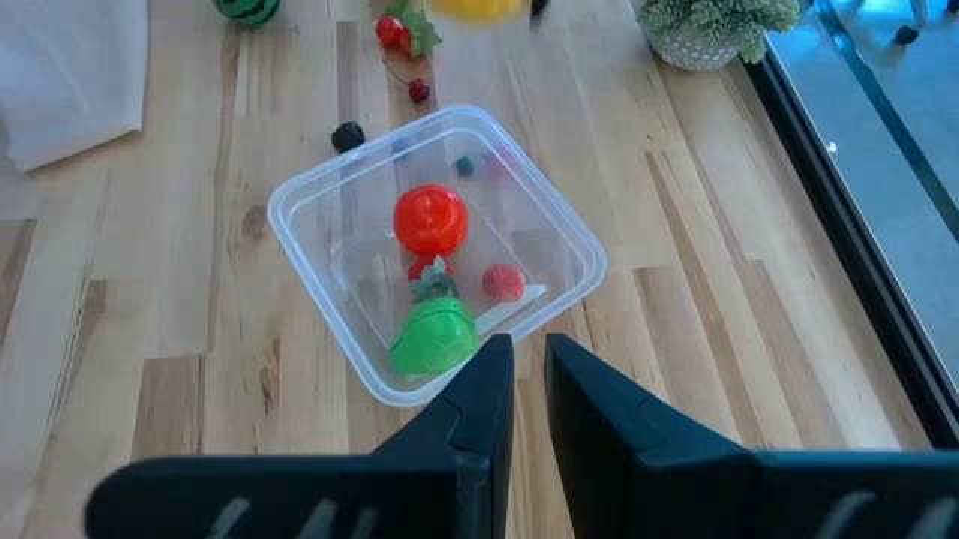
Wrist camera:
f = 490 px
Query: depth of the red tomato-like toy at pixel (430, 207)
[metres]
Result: 0.341
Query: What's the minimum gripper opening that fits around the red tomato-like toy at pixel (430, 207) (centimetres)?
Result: 5.2
